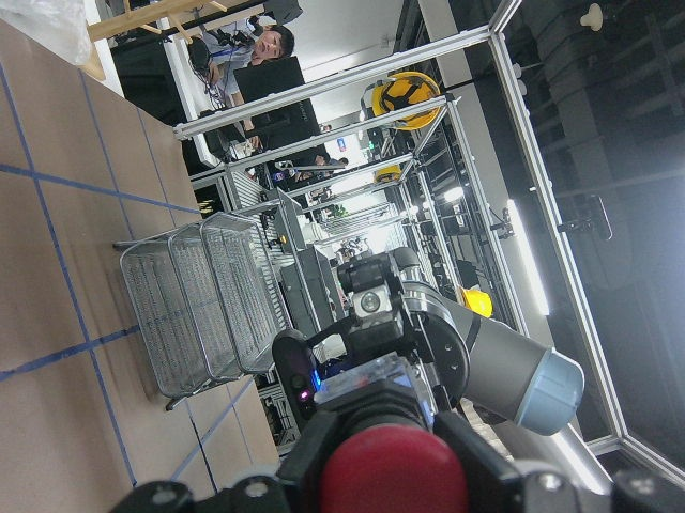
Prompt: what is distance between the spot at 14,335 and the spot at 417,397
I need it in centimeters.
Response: about 53.9cm

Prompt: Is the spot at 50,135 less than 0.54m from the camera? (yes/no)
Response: no

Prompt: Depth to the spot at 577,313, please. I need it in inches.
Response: about 55.4in

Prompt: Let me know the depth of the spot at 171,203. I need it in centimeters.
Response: about 116.7cm

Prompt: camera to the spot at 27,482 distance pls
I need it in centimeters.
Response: about 48.9cm

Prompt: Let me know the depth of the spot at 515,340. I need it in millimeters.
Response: about 435mm

